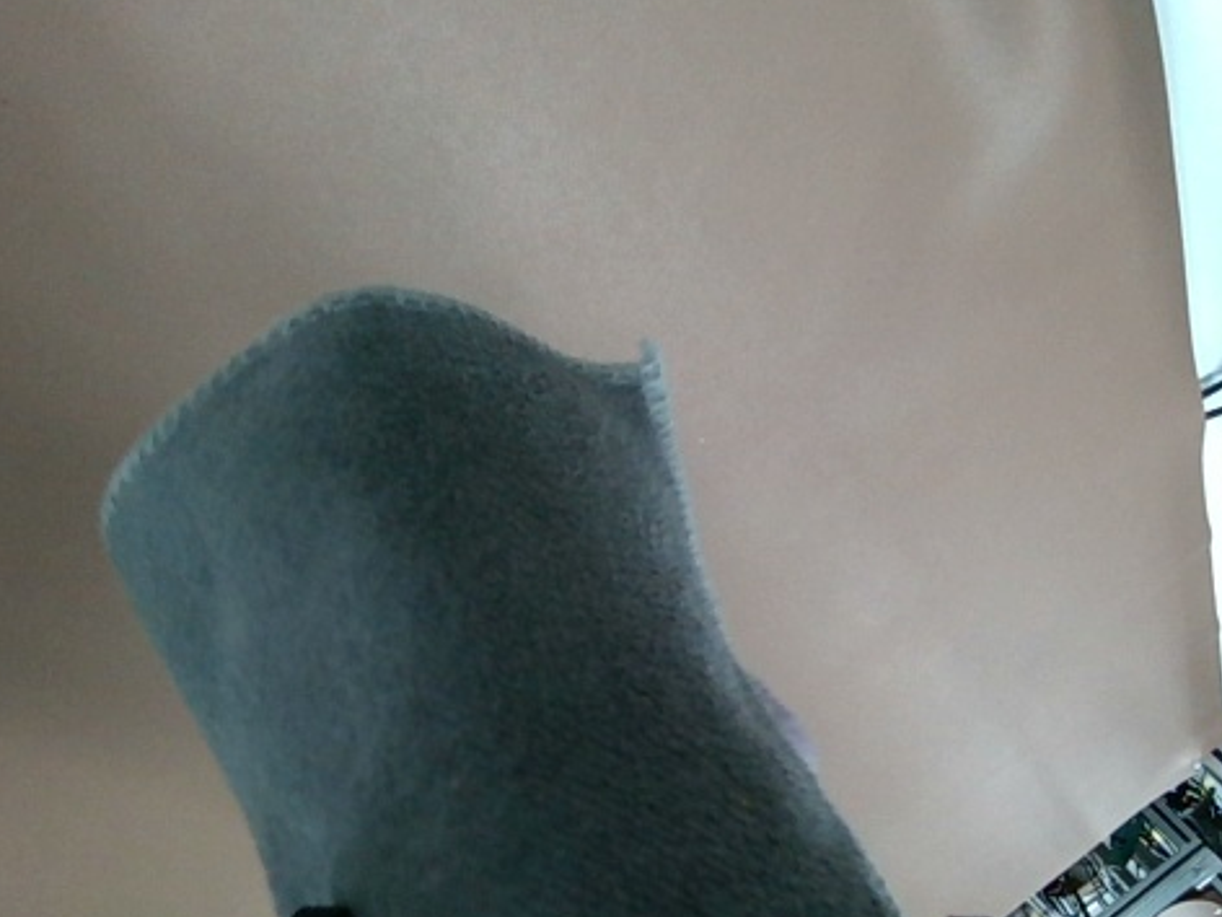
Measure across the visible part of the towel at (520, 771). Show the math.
Physical size ≈ 8.8 cm
Edges: (269, 886), (740, 671)
Size in the image = √((740 − 269)² + (886 − 671)²) = 518 px
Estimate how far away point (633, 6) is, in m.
0.372
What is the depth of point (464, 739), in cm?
15.1
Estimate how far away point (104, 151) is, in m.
0.321
